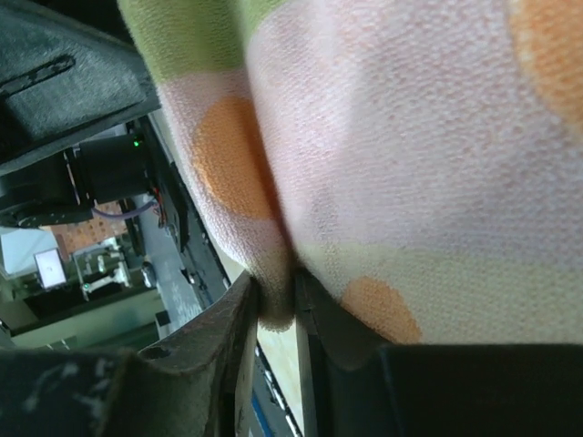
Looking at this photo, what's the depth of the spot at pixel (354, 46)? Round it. 8 centimeters.
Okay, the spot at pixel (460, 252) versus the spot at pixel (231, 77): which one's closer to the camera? The spot at pixel (460, 252).
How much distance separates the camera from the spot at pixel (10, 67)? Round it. 13 centimeters.
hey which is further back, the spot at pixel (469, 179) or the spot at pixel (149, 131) The spot at pixel (149, 131).
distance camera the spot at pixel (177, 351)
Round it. 7 centimeters.
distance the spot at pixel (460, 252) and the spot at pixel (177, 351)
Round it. 5 centimeters.
